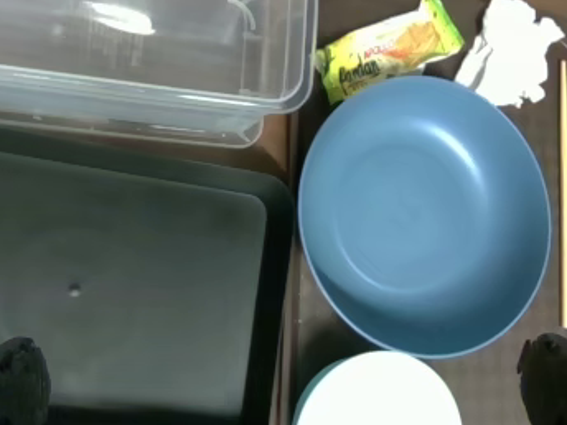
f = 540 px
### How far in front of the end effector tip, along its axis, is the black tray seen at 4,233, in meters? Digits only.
0.224

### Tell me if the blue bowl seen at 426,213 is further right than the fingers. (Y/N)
Y

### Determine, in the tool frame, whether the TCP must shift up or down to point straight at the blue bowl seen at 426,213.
down

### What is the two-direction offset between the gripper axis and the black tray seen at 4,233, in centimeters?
left by 18.1 and down by 11.5

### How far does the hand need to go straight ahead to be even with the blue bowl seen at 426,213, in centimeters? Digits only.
29.8

